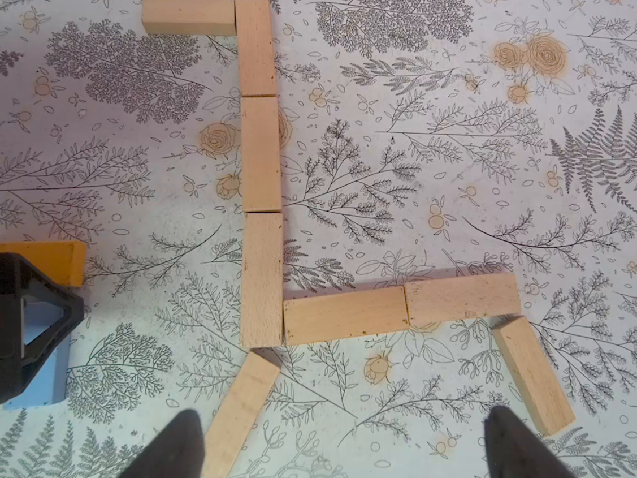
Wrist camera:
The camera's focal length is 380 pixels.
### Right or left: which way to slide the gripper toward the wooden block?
Left.

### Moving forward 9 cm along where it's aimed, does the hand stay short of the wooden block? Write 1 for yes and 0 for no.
1

